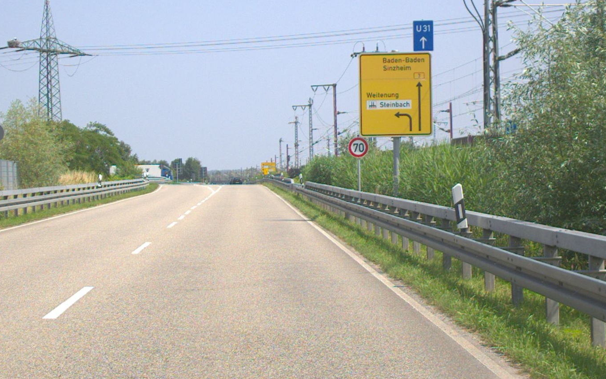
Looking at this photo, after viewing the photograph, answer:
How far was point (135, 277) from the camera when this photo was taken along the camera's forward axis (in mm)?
19699

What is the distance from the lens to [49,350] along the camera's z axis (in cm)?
1221

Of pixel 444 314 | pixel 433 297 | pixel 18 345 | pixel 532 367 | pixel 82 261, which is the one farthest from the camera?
pixel 82 261

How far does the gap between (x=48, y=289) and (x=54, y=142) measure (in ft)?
157

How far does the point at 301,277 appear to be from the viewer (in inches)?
788

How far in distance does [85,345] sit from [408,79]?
32026mm

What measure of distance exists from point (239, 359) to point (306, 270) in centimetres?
966

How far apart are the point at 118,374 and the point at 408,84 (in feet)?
110

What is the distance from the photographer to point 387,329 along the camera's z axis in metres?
13.8

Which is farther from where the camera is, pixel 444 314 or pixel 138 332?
pixel 444 314

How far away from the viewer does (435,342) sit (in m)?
12.9

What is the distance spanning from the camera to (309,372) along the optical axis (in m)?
11.1

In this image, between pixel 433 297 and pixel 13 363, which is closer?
pixel 13 363

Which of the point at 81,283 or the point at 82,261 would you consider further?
the point at 82,261

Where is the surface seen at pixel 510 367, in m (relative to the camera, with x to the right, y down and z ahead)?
(1.54, 1.31, 11.37)

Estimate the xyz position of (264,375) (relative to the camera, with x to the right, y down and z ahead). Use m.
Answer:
(-0.27, 1.32, 10.82)

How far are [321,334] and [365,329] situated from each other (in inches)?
24.6

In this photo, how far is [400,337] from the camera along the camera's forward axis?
524 inches

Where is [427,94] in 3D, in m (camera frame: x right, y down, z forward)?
(3.59, -2.72, 44.02)

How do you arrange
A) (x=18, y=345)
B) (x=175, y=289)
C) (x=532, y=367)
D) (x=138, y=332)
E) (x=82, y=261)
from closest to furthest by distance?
(x=532, y=367) → (x=18, y=345) → (x=138, y=332) → (x=175, y=289) → (x=82, y=261)

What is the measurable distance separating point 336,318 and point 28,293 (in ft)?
13.6

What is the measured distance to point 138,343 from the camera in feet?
41.7

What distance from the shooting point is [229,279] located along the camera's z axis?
19.5m
